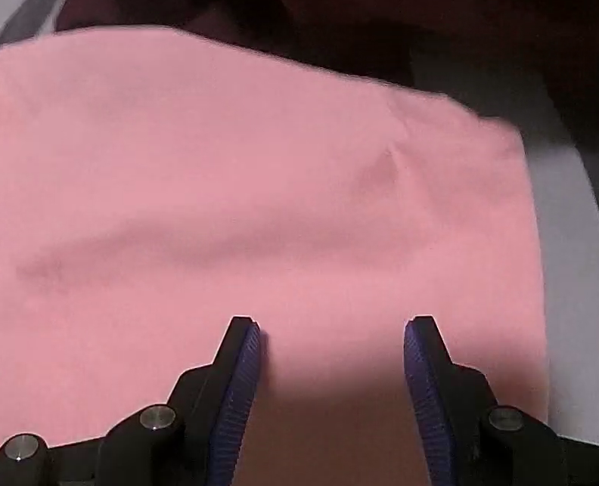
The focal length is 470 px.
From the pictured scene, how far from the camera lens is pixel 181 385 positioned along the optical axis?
0.093 meters

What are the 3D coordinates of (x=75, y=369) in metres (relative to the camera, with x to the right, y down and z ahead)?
(-0.068, 0.039, 0.126)

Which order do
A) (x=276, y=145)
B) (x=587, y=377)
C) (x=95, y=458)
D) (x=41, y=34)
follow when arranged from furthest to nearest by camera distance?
(x=41, y=34), (x=276, y=145), (x=587, y=377), (x=95, y=458)

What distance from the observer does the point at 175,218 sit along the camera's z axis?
14.1 centimetres

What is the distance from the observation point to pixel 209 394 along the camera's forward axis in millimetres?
90

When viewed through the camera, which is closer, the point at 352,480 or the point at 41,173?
the point at 352,480

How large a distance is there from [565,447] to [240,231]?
103 millimetres

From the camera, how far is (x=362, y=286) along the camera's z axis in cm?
12.9

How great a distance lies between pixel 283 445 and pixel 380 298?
0.048 m

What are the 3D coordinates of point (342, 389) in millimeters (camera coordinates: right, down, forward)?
(11, 39, 119)

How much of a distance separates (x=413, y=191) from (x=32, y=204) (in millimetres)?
132

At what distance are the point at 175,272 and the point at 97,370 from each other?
38 millimetres

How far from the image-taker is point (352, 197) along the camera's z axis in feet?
0.453

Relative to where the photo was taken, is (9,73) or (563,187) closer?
(563,187)

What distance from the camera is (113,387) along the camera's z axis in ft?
0.404

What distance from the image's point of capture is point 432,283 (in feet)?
0.417

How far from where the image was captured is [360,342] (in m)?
0.123

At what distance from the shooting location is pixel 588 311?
117 millimetres

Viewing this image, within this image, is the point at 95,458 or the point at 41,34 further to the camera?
the point at 41,34

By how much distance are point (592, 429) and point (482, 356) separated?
0.040m

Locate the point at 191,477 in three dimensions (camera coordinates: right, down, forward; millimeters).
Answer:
(-19, 40, 71)

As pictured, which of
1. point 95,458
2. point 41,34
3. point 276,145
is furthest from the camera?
point 41,34

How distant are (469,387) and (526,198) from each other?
7.3 cm
